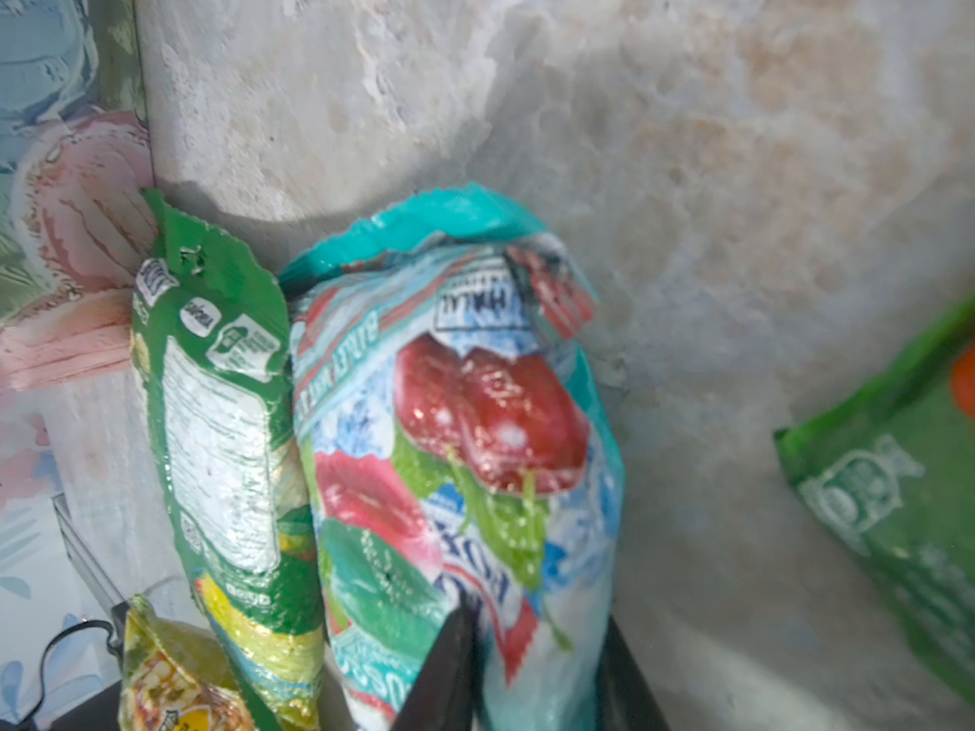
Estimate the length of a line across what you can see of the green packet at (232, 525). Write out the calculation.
True span ≈ 17.4 cm
Opposite edges: (196, 218), (255, 721)
Apparent span = sqrt((255 - 196)^2 + (721 - 218)^2) = 506 px
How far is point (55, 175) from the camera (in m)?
0.17
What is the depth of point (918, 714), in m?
0.08
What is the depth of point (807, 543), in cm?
8.3
